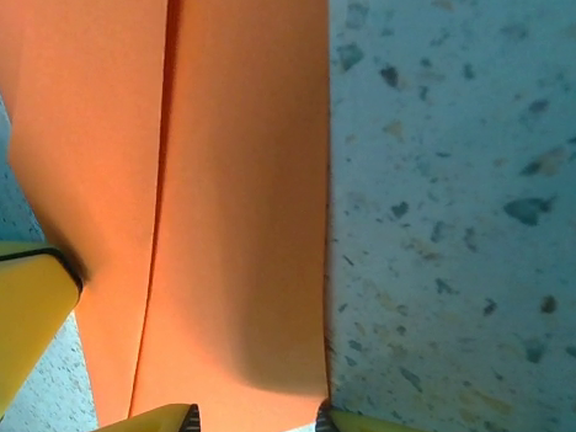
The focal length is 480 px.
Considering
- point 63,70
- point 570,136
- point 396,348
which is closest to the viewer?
point 570,136

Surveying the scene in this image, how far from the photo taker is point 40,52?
10.0cm

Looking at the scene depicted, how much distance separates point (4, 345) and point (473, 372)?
9.8cm

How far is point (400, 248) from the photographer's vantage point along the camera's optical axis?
66 mm

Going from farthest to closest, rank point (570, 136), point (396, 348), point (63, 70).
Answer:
point (63, 70)
point (396, 348)
point (570, 136)

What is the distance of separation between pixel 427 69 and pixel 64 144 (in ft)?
0.276

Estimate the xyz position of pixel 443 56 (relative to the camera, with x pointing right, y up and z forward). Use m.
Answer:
(0.016, 0.017, 0.053)

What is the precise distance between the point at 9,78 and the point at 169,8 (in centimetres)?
6.3

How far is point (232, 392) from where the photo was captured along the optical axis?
10.6 centimetres

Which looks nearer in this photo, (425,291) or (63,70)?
(425,291)

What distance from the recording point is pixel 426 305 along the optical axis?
2.64 inches

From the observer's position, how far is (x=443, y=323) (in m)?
0.066

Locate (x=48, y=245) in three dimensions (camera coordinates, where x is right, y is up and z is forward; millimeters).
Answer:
(-69, -8, 134)

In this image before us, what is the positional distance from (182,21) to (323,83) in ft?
0.084

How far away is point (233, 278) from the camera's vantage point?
0.295 feet

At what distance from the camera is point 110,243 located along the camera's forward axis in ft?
0.368

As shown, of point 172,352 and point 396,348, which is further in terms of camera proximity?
point 172,352

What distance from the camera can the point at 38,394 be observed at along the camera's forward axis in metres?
0.224

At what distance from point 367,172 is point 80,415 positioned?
18.7cm

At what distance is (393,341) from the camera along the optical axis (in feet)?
0.240

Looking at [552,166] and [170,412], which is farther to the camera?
[170,412]

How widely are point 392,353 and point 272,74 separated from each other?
0.148 feet

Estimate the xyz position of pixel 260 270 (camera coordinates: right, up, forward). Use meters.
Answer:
(-0.005, -0.010, 0.084)
